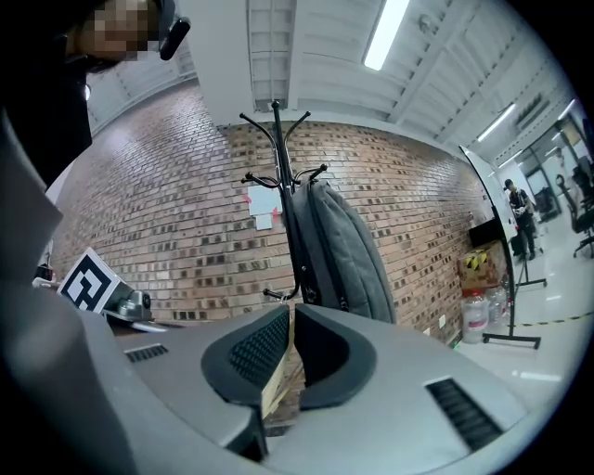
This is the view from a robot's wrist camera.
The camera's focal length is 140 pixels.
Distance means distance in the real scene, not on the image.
How long would a straight line from the spot at pixel (350, 110) to the spot at pixel (360, 161) be?
981 mm.

At which pixel can you see the backpack, and how far away, in millimetres? Write "skip" for anything that's not in the picture.
(348, 250), 202 mm

